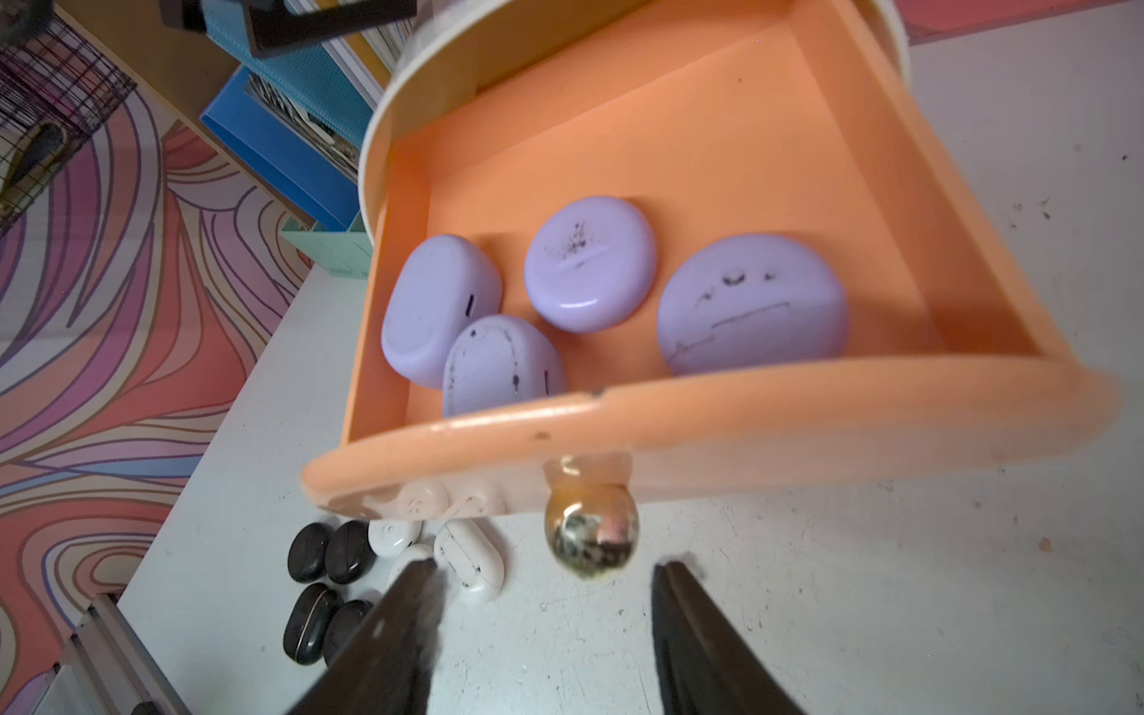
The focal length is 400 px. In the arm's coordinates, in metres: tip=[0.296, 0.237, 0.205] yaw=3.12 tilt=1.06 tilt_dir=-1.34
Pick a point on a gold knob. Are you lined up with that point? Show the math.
Gold knob: at (588, 537)
Spot straight below the gripper: (679, 607)
Gap right in the image ≈ 0.012 m (measured in the arm's xy plane; from this camera angle, the point appears left of the landing spot)
Gap up in the image ≈ 0.008 m
Image right, in the arm's axes = (cos(yaw), sin(yaw)) = (cos(3.12), sin(3.12)) = (-1.000, 0.022)
Image up, in the arm's axes = (-sin(yaw), cos(yaw)) = (-0.022, -1.000)
Move = gap right * image right + gap up * image up = 0.012 * (-1.000, 0.022) + 0.008 * (-0.022, -1.000) = (-0.012, -0.008) m
Goal = tip + move = (0.296, 0.237) + (-0.012, -0.008) = (0.284, 0.229) m
Length of the move = sqrt((-0.012)^2 + (-0.008)^2) = 0.014 m
Lined up (within 0.02 m)? 0.014 < 0.02, so yes
